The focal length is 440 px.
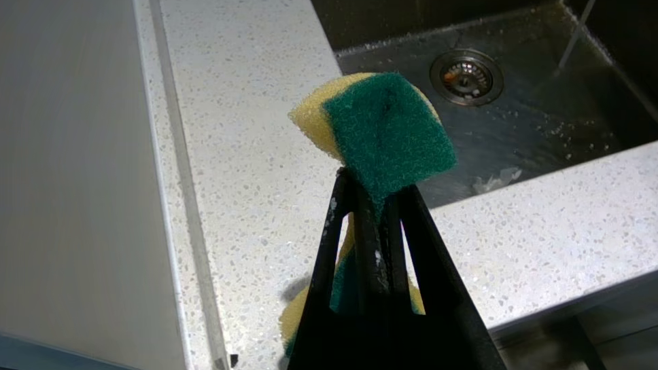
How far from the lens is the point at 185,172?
1.075 feet

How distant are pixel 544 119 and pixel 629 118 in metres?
0.13

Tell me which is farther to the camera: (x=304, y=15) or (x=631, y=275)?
(x=304, y=15)

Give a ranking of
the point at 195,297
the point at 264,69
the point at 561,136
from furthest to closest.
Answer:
the point at 561,136 → the point at 264,69 → the point at 195,297

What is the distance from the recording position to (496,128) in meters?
0.64

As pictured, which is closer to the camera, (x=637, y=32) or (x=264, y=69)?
(x=264, y=69)

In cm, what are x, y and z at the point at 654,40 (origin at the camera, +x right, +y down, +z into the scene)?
(45.9, -20.4, 62.0)

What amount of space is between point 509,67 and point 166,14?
514 mm

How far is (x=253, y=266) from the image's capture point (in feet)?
1.03

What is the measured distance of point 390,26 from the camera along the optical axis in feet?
2.31

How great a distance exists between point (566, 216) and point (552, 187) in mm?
25

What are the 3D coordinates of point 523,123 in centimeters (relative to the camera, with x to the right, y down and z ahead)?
(28.2, -9.0, 64.4)

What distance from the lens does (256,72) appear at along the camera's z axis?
1.252 feet

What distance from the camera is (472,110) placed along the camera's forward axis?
2.143 ft

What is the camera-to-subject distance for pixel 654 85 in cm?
63.7

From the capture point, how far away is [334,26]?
2.213 feet

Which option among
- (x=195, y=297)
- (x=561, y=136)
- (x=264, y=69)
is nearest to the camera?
(x=195, y=297)

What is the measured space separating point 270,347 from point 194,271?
0.07 metres

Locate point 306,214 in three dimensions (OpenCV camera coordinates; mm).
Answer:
(-16, 22, 331)

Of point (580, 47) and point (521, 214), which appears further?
point (580, 47)

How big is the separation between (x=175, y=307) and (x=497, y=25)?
686 mm

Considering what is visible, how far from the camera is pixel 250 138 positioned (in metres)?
0.36

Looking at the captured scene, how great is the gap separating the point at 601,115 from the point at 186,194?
2.019ft
